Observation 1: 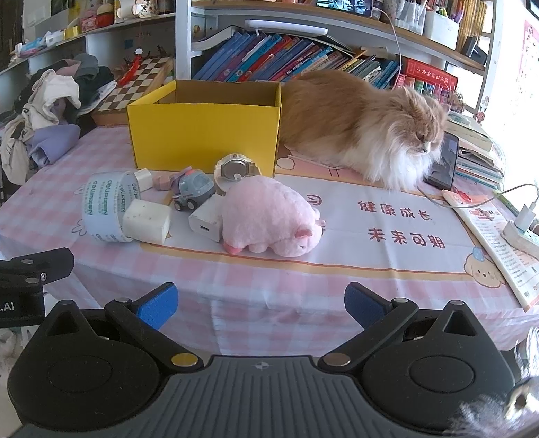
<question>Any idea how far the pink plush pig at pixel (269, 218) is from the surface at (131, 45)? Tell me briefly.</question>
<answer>Straight line: 108.0 cm.</answer>
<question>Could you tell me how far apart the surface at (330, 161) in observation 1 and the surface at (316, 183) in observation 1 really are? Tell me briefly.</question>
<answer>My estimate is 8.6 cm.</answer>
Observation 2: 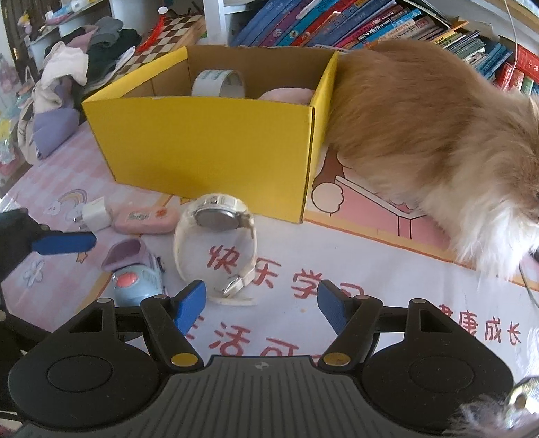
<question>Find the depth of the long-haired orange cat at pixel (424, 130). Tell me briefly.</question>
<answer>Looks like 23.0 cm.</answer>
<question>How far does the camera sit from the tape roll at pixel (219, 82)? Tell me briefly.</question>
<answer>Looks like 30.1 cm.</answer>
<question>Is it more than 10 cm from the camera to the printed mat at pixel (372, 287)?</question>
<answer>yep</answer>
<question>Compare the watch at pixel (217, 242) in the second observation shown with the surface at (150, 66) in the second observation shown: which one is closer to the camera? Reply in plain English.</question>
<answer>Should be the watch at pixel (217, 242) in the second observation shown.</answer>
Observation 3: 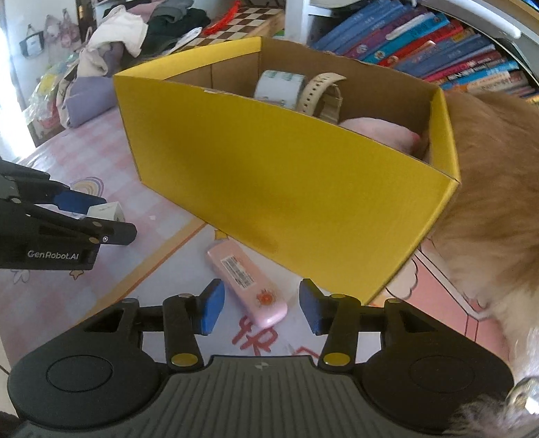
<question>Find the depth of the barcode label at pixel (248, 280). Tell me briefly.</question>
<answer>I'd estimate 16.7 cm.</answer>
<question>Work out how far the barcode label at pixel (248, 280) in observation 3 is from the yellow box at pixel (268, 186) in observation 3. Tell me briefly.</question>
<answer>roughly 6.5 cm</answer>
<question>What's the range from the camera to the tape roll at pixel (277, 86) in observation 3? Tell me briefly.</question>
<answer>24.7 cm from the camera.</answer>
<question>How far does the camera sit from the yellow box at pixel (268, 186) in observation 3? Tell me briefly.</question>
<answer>That's 14.3 cm.</answer>
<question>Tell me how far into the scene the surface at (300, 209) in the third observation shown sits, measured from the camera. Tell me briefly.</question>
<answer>14.1 cm from the camera.</answer>
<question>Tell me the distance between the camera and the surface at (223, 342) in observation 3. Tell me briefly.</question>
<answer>14.9 cm from the camera.</answer>
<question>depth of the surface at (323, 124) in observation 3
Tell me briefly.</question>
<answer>Estimated at 10.1 cm.</answer>
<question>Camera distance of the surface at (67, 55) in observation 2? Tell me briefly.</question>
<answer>Depth: 36.9 cm.</answer>
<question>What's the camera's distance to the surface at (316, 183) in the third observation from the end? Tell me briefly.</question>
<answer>Roughly 41.5 cm.</answer>
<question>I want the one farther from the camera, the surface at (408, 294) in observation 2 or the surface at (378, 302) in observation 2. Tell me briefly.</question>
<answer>I'd go with the surface at (408, 294) in observation 2.</answer>
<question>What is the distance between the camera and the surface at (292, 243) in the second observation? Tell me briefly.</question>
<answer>About 22.9 cm from the camera.</answer>
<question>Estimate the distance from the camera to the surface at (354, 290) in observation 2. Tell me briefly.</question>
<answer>Looks like 19.8 cm.</answer>
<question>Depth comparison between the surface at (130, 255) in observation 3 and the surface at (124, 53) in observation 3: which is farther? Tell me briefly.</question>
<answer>Probably the surface at (124, 53) in observation 3.</answer>
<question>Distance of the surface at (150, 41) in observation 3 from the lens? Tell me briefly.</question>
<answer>Depth: 41.1 cm.</answer>
